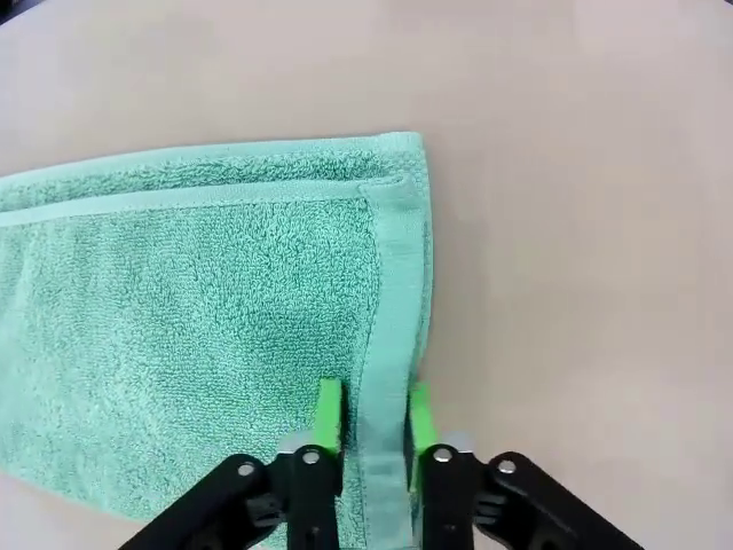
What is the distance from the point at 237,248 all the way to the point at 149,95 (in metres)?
0.086

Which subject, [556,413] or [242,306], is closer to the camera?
[242,306]

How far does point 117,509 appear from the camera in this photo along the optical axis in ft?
0.500

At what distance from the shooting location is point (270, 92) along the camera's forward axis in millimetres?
145

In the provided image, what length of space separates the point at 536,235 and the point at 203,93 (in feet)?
0.469

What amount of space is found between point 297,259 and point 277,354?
34 mm

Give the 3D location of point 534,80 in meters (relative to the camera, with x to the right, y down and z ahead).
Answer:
(0.063, -0.078, 0.137)

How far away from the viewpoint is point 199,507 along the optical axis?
7.9 cm

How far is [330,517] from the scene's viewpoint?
8.1 centimetres

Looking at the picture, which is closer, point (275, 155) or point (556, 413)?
point (275, 155)

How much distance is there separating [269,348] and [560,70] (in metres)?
0.152

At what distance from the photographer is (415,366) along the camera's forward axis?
137 millimetres

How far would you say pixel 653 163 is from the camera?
0.451ft

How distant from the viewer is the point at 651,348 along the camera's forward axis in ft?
0.494

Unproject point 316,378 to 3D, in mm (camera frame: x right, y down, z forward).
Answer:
(-18, 32, 140)

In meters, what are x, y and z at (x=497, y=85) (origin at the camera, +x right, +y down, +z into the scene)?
(0.048, -0.075, 0.139)

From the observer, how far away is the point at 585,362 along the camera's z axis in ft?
0.505

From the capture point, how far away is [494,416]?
0.161m

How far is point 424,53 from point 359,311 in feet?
0.323

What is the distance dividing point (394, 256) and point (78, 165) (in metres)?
0.137
